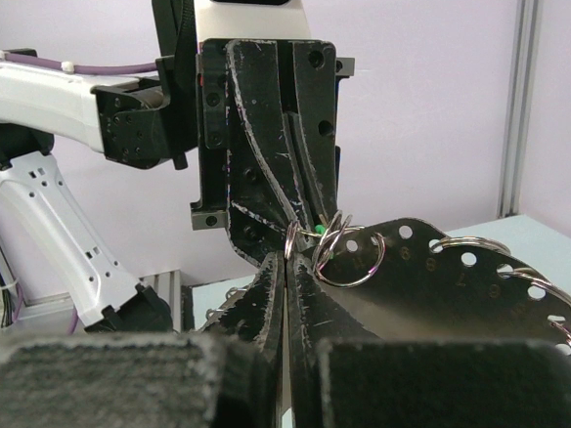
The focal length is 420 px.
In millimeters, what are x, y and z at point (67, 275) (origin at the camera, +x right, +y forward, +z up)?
(-237, 457, -66)

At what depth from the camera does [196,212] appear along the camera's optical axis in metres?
0.22

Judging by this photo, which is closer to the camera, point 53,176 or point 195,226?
point 195,226

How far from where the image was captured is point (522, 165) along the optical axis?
0.88m

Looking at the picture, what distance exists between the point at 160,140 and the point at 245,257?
14.6 cm

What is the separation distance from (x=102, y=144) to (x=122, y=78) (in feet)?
0.20

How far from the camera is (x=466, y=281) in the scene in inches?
6.10

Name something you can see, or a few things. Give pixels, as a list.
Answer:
- keyring (476,241)

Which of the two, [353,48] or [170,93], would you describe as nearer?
[170,93]

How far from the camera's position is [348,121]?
792 millimetres

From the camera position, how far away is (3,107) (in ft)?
1.26

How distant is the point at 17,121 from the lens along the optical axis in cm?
38.8

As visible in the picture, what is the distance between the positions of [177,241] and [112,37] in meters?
0.37

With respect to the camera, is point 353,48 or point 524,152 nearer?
point 353,48

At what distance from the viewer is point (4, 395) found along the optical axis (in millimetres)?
32

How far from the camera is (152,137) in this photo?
0.31 metres

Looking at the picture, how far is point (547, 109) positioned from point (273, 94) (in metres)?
0.80

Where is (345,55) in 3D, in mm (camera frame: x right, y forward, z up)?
(107, 743, 281)
